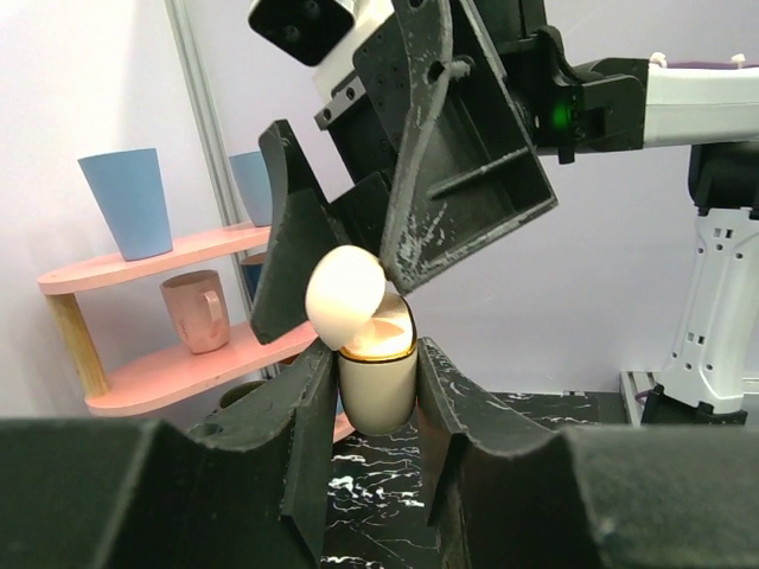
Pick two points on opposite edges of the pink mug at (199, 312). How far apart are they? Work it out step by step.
Actual span ≈ 8.1 cm
Endpoints: (171, 319), (225, 306)
Span in pixels = sqrt((225 - 171)^2 + (319 - 306)^2) = 56 px
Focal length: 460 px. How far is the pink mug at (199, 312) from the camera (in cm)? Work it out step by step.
Depth = focal length * actual span / span in pixels = 460 * 8.1 / 56 = 66.5 cm
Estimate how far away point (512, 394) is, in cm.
81.0
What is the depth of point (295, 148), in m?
0.247
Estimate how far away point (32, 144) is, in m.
0.624
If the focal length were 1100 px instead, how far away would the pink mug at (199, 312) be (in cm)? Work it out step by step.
Depth = focal length * actual span / span in pixels = 1100 * 8.1 / 56 = 159.1 cm
